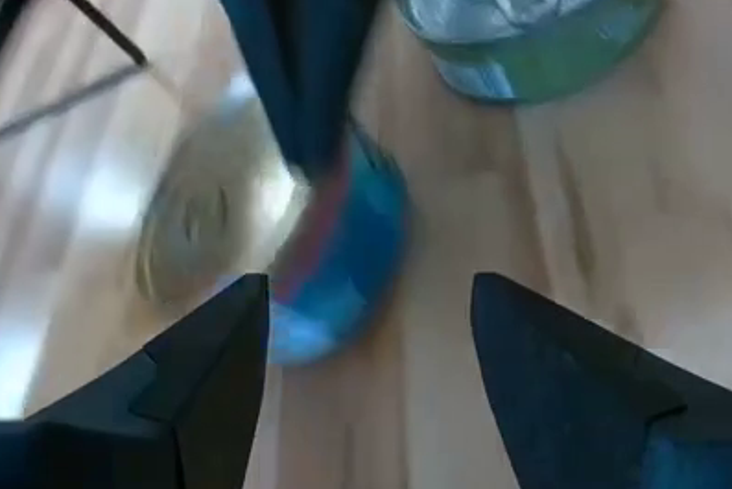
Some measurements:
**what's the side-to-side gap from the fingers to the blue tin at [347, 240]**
0.4cm left

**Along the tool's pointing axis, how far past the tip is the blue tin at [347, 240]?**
5.2cm

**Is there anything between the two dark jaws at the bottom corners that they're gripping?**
No, they're open and empty.

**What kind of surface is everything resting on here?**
It looks like a light wooden surface, such as a tabletop or worktop.

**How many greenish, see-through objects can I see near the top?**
There is one, at the top right.

